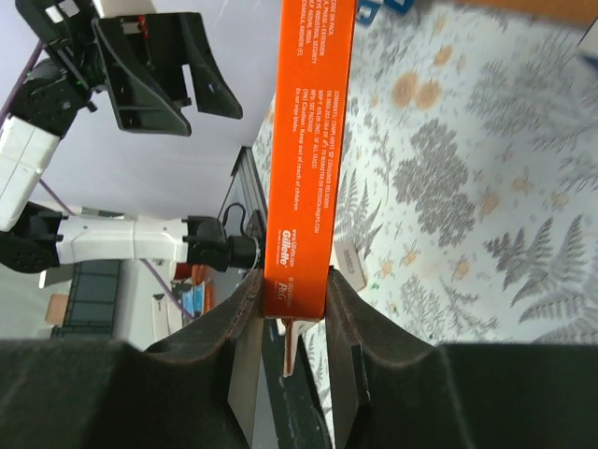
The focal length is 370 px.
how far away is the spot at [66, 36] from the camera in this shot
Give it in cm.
approx. 38.6 centimetres

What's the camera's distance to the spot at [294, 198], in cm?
approx. 12.5 centimetres

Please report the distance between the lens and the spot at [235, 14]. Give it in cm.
approx. 68.3 centimetres

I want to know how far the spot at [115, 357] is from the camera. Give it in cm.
approx. 3.3 centimetres

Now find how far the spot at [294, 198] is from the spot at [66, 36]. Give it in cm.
approx. 40.7 centimetres

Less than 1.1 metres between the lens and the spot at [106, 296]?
no

